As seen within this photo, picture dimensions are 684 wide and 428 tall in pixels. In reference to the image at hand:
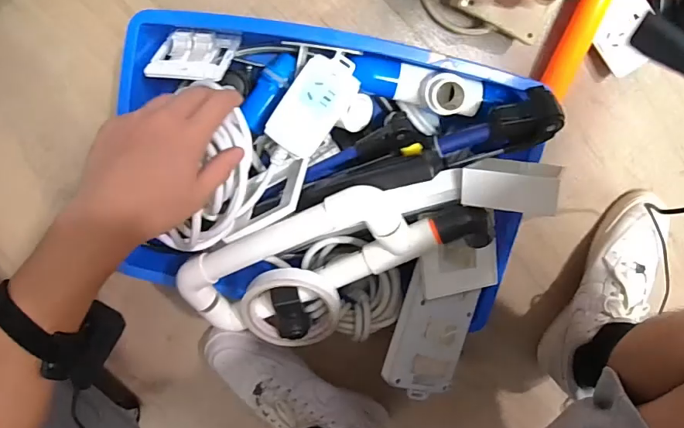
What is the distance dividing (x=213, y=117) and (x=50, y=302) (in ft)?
0.574

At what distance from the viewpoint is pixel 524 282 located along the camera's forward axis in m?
0.590

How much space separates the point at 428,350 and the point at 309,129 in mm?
252

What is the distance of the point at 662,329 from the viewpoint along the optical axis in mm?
274

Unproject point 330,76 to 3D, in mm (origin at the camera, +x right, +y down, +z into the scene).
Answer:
(-12, -122, 414)

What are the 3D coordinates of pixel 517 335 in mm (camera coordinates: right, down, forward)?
(241, 169, 614)

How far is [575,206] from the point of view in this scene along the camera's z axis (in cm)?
55.3

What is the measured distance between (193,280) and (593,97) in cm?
48.6

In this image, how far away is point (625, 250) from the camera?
0.503 meters

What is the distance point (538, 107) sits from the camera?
39.7 cm

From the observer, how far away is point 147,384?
65.1 cm

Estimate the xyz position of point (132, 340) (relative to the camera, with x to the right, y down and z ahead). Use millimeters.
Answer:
(-312, 176, 629)

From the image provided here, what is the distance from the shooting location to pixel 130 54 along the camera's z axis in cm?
42.8

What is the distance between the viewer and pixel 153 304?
0.620 metres

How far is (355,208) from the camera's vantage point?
1.318ft
